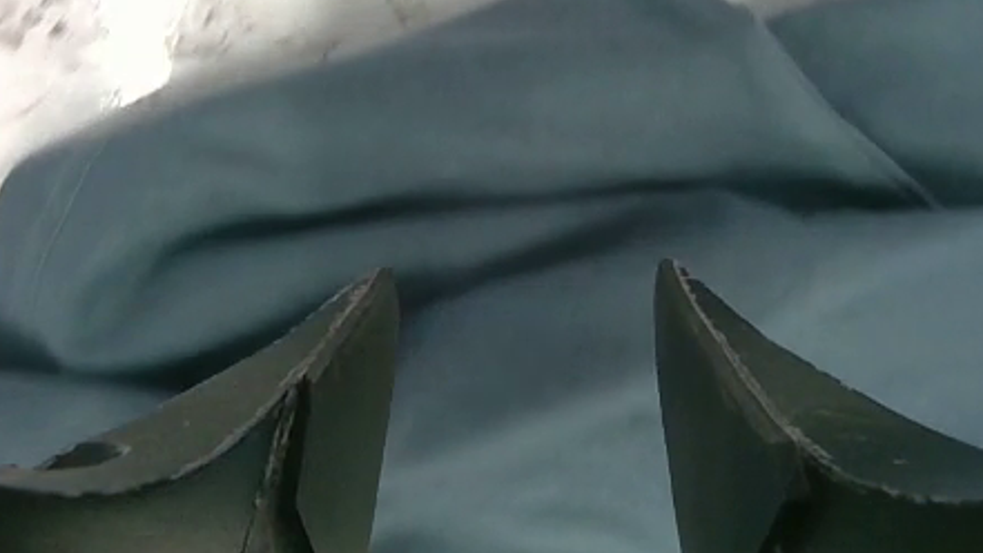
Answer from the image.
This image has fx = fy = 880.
Does the TCP fall short of the cloth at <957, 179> after 11 centimetres along its heading?
nope
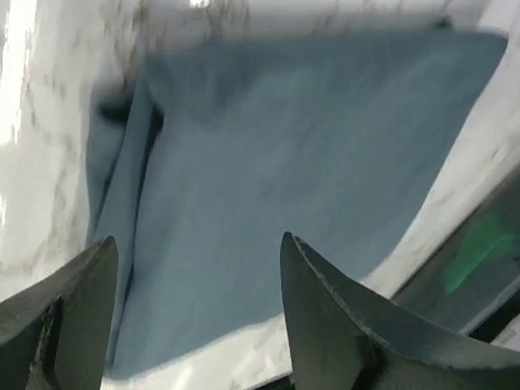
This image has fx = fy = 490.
Does the TCP fall short of the blue cloth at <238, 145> after 3 centimetres along its heading?
yep
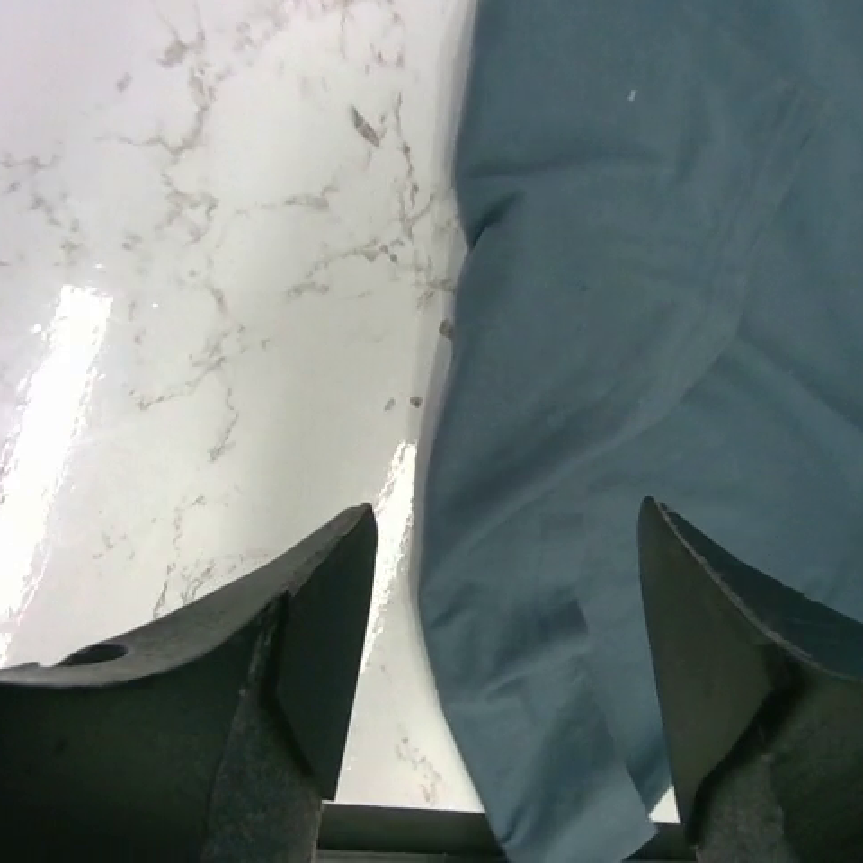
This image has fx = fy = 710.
Does the TCP fall short of the cloth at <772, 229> after 19 centimetres along its heading?
yep
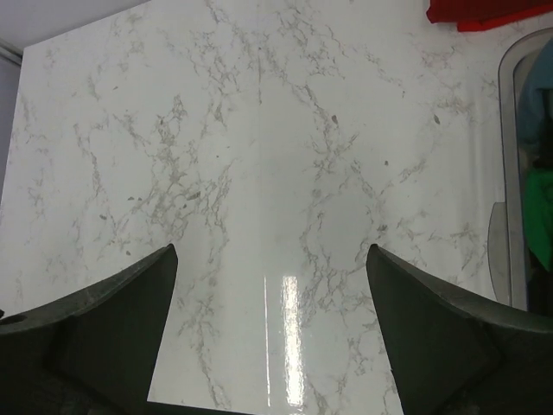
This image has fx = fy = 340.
Does the TCP fall short of the cloth at <538, 192> after 30 centimetres along its heading?
nope
